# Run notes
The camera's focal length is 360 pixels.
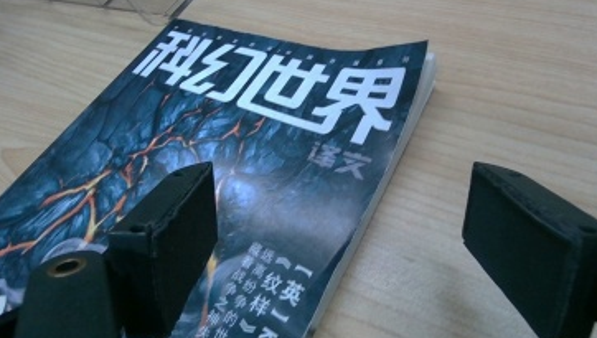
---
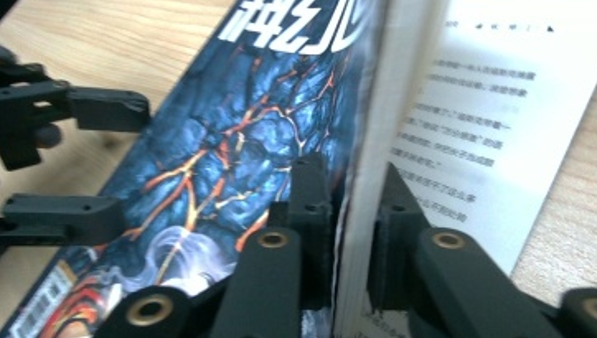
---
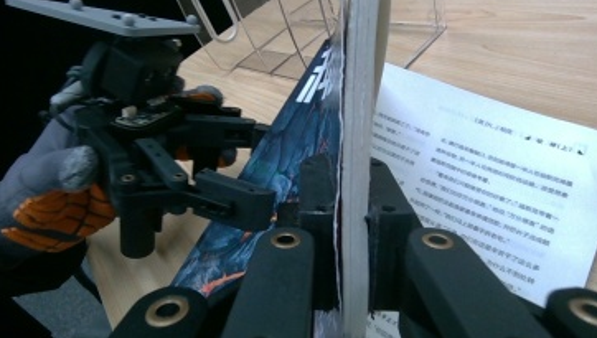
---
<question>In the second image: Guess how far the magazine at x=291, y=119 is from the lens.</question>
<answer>It's about 0.153 metres away.</answer>
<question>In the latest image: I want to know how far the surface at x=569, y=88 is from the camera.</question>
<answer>Somewhere near 0.233 metres.</answer>
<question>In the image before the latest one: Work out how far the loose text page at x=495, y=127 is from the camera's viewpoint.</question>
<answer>Estimated at 0.121 metres.</answer>
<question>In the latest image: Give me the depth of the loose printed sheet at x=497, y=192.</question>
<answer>Its depth is about 0.194 metres.</answer>
